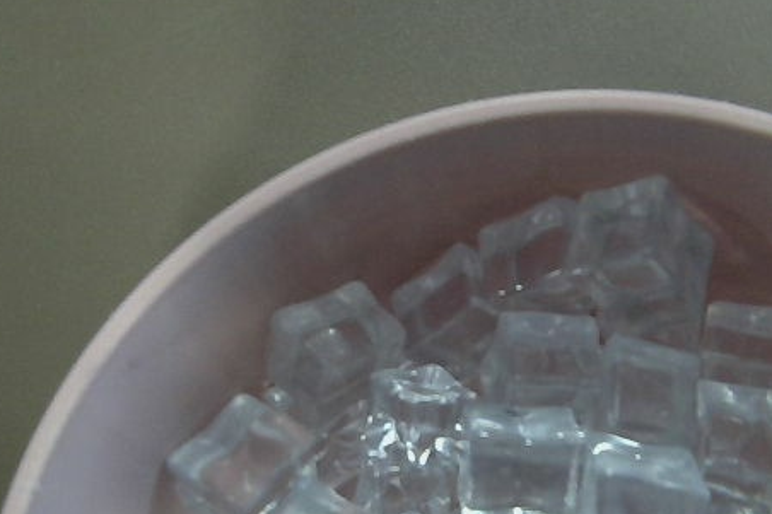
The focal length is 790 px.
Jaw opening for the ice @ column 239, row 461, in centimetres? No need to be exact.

3 centimetres

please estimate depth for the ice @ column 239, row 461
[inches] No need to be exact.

7 inches

